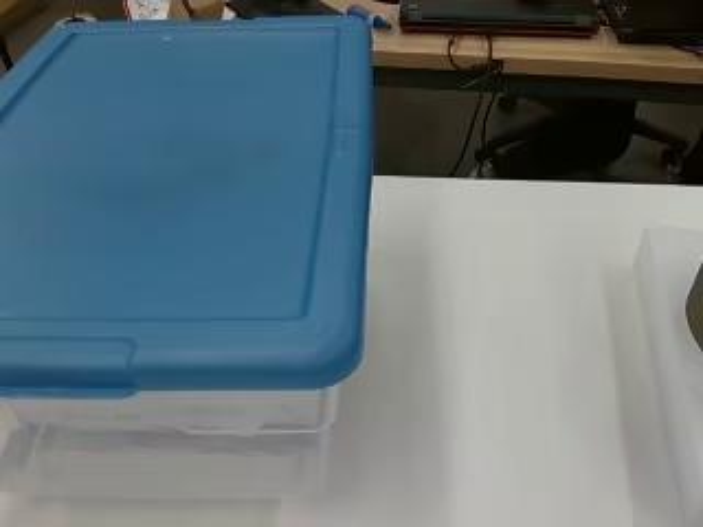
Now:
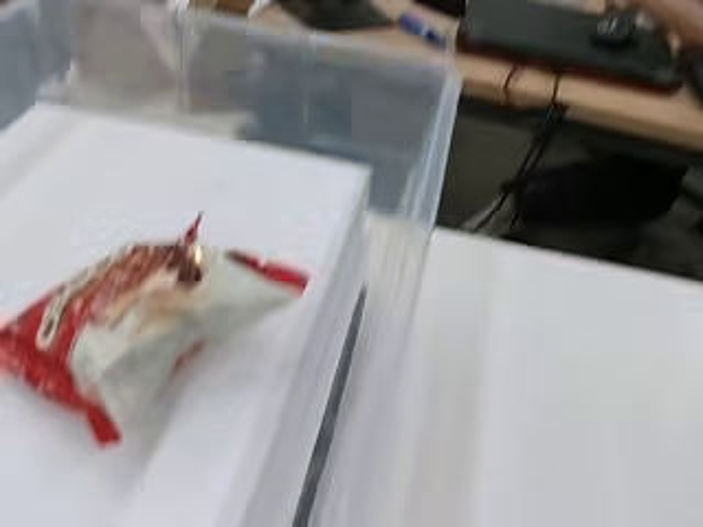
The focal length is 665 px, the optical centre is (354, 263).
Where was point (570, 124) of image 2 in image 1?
[509, 76]
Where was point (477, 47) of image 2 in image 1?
[418, 25]
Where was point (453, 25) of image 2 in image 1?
[395, 11]
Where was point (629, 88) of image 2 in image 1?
[555, 37]
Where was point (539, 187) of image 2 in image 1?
[509, 145]
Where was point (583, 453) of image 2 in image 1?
[521, 302]
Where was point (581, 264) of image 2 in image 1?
[513, 177]
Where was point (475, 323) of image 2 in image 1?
[433, 231]
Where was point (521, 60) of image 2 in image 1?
[458, 30]
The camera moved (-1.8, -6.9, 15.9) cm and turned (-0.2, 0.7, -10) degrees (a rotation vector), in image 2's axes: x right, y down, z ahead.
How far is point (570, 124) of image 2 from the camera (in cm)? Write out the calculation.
Match in image 1: (509, 76)
Lens distortion: small
Corrected for the turn = (509, 76) rotated by (0.2, -0.7, 10) degrees = (531, 103)
Shift in x = 531 - 570 = -39 px
Pixels from centre = 531 - 354 = 177 px
Depth = (focal length × move right - pixels from centre × move ahead) / shift = (665 × (-1.8) - 177 × 15.9) / (-39) = (-1197 - 2814.3) / (-39) = -4011.3 / (-39) = 102.9 cm
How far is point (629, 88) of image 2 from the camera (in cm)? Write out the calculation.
Match in image 1: (555, 37)
Lens distortion: small
Corrected for the turn = (555, 37) rotated by (0.2, -0.7, 10) degrees = (583, 73)
Shift in x = 583 - 629 = -46 px
Pixels from centre = 583 - 354 = 229 px
Depth = (focal length × move right - pixels from centre × move ahead) / shift = (665 × (-1.8) - 229 × 15.9) / (-46) = (-1197 - 3641.1) / (-46) = -4838.1 / (-46) = 105.2 cm
